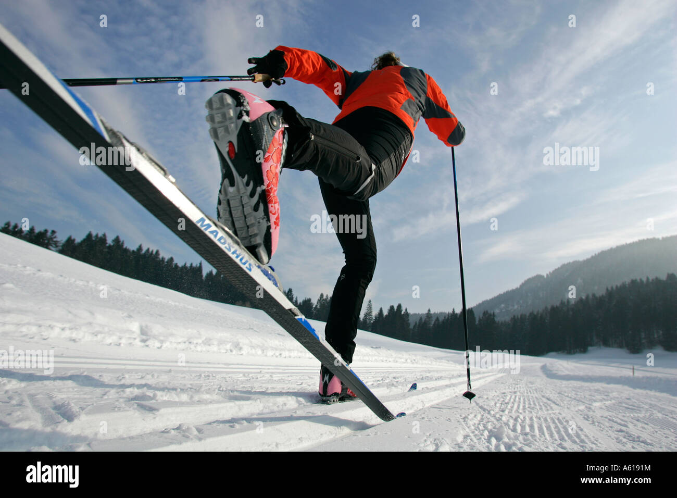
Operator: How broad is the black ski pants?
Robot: 42 centimeters
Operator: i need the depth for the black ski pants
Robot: 133 centimeters
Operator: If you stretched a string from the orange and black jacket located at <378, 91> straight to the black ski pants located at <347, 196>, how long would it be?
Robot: 51 centimeters
